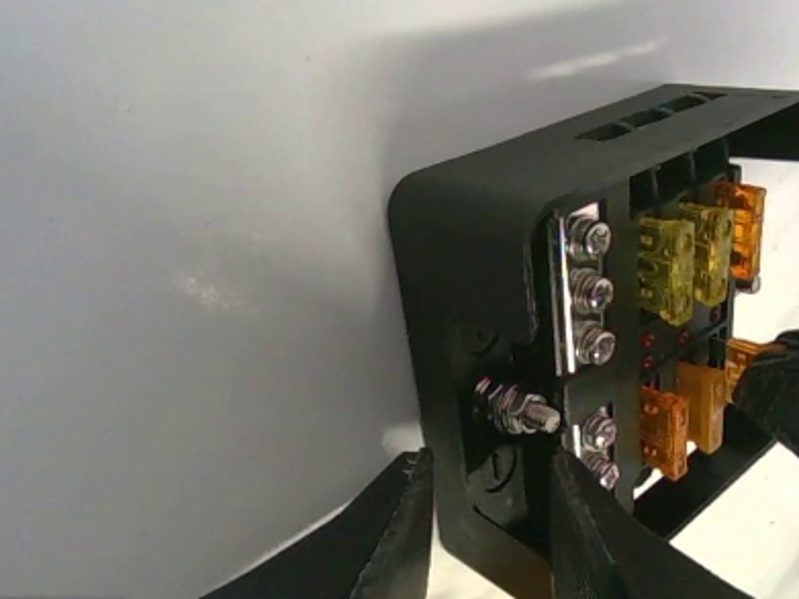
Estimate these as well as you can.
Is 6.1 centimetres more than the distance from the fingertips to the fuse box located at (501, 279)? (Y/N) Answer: Y
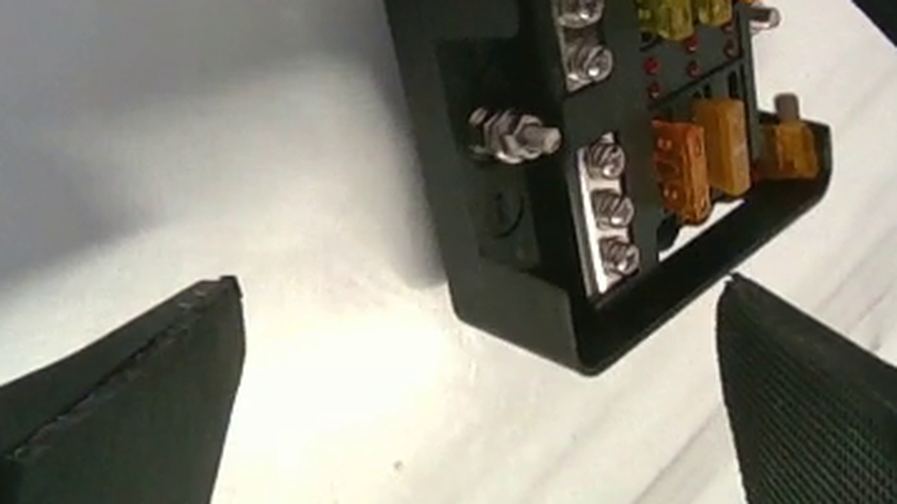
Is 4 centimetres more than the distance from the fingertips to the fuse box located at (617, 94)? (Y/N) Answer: N
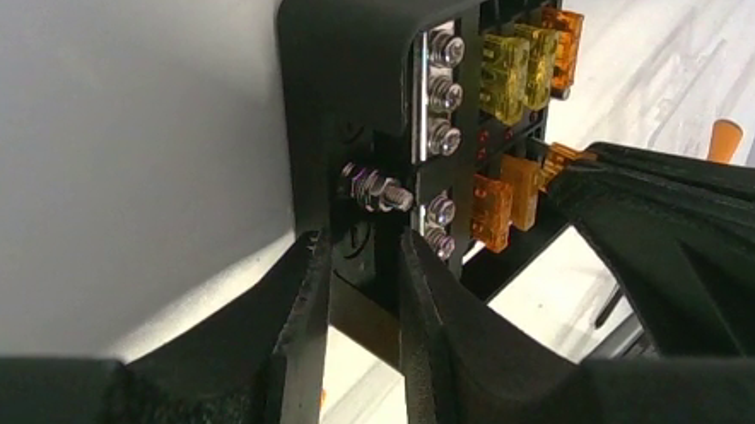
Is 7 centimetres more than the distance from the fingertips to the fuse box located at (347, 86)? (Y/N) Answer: Y
